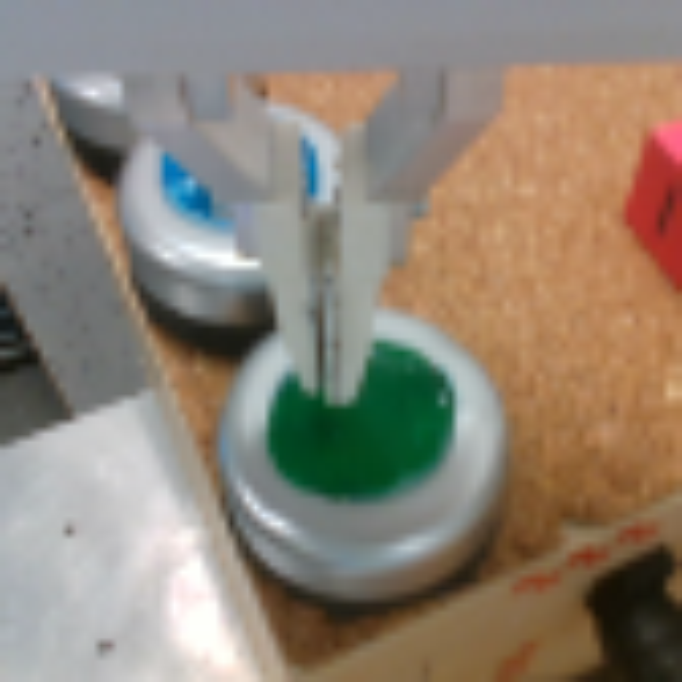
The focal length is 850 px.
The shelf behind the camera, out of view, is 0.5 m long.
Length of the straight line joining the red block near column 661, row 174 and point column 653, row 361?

~5.2 centimetres

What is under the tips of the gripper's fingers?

A round silver object with a green center is under the fingertips.

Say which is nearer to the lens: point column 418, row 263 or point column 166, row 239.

point column 166, row 239

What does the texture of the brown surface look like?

Speckled and grainy, like cork

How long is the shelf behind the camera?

0.5 m

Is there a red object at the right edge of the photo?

Yes, there is a red block at the right edge.

